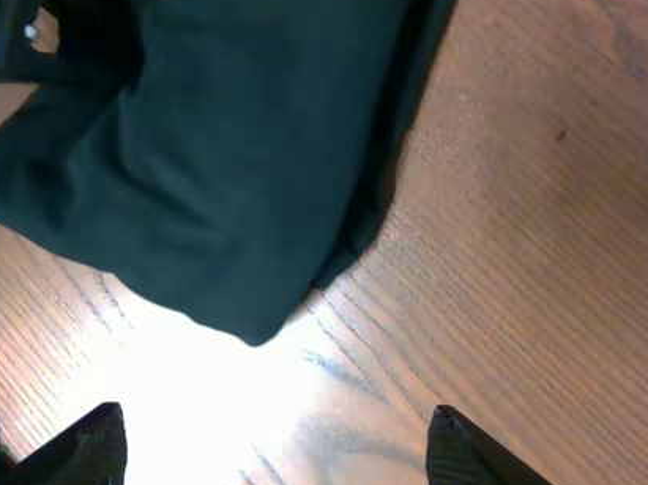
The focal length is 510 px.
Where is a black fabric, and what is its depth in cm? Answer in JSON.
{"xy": [193, 178], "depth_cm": 24.7}
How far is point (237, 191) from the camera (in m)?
0.242
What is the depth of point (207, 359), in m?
0.279
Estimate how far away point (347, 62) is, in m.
0.227
